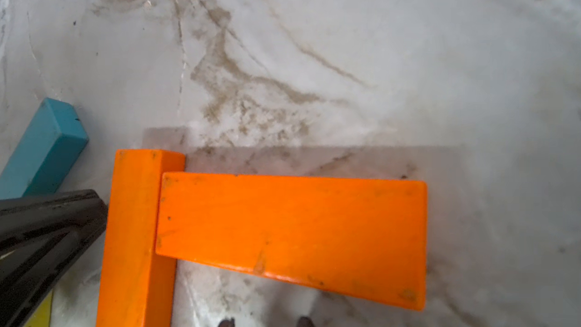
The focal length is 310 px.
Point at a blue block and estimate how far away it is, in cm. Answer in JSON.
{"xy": [52, 143], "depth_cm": 15.5}
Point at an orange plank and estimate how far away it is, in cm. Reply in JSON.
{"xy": [331, 234], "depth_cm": 8.3}
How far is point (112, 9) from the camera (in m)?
0.168
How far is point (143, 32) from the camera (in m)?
0.153
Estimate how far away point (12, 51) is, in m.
0.222
